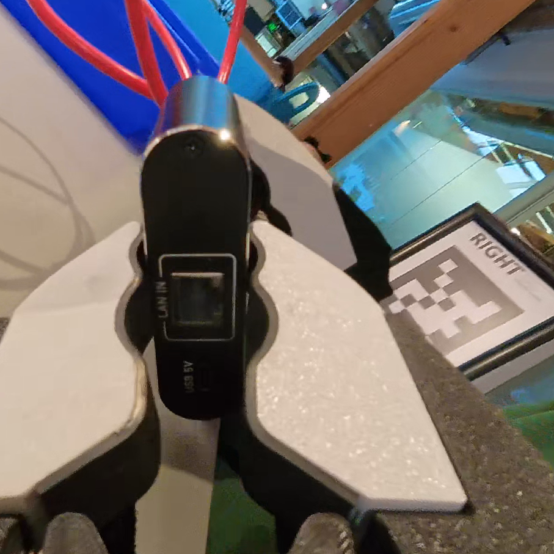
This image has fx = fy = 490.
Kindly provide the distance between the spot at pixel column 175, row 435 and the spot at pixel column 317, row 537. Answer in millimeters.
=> 191
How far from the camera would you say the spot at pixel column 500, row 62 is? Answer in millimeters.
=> 5148
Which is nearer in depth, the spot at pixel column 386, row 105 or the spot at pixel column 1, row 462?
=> spot at pixel column 1, row 462
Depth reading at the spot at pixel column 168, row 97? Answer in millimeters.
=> 114
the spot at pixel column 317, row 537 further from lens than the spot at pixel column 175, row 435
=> no
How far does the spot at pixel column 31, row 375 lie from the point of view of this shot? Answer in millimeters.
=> 75
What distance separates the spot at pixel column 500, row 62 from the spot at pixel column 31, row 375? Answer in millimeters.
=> 5895
